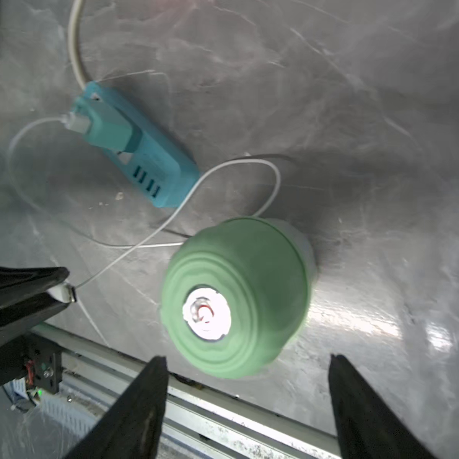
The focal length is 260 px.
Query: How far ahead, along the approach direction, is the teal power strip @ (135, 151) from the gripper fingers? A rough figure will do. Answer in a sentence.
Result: The forward distance from the fingertips along the approach axis to the teal power strip @ (135, 151) is 21 cm.
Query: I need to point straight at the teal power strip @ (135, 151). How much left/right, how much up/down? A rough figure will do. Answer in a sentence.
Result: Relative to where the gripper currently aims, the teal power strip @ (135, 151) lies 11 cm left and 3 cm up.
